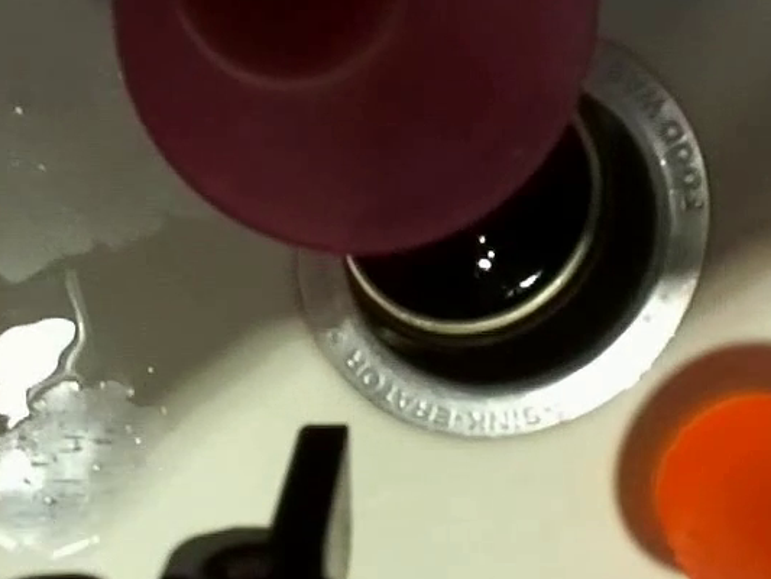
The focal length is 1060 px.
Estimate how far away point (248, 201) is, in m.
0.168
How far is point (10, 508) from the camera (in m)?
0.267
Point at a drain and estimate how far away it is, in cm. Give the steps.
Location: (491, 329)
Endpoints: (362, 392), (701, 157)
Apparent span = √((701 - 362)² + (392 - 157)²) = 412 px
Physical span ≈ 10.8 cm
Distance from the camera = focal length · physical span / apparent span = 1060 · 10.8 / 412 = 27.8 cm
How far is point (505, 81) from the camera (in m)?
0.178
